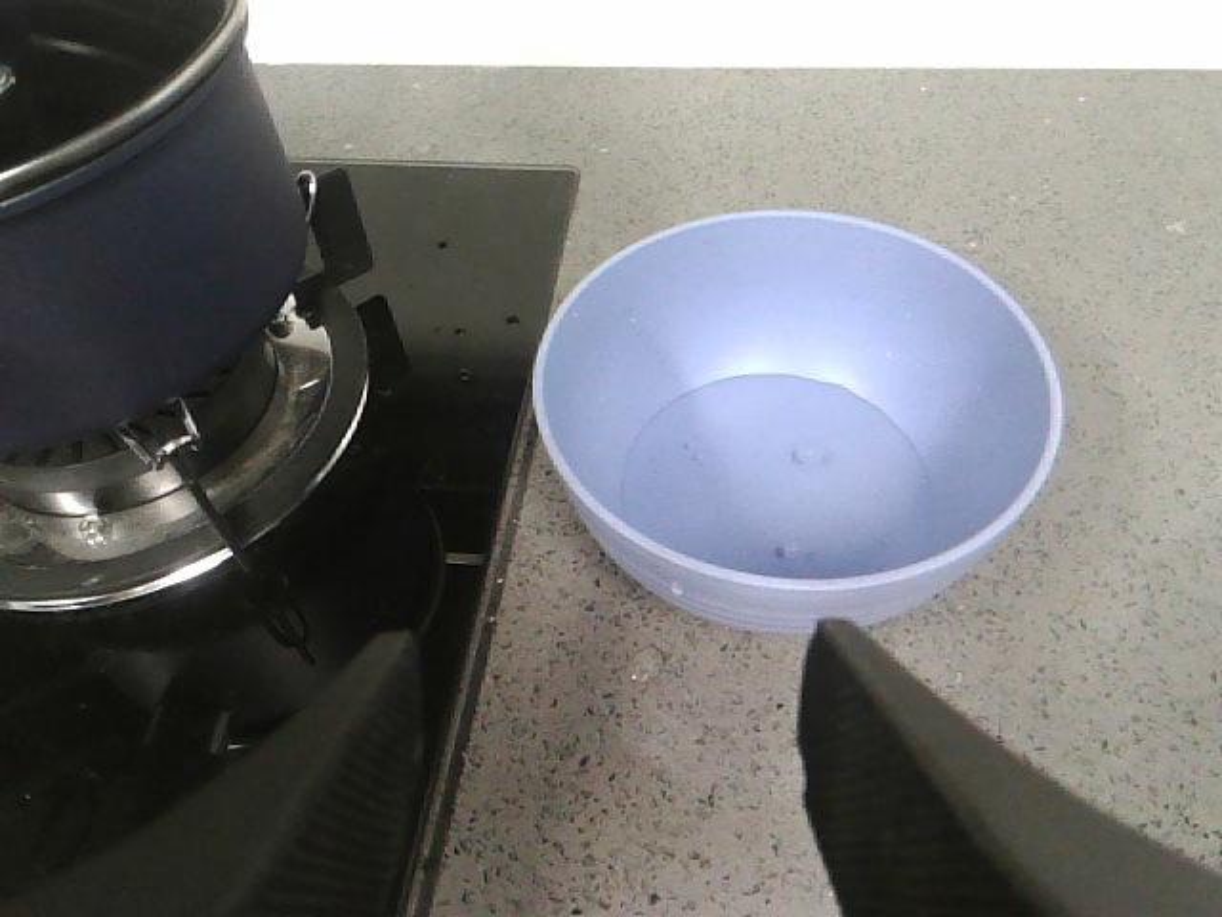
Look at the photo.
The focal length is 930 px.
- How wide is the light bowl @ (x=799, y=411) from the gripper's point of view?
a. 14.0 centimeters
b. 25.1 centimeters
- a
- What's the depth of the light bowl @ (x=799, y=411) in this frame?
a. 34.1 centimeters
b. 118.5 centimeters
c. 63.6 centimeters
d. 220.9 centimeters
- a
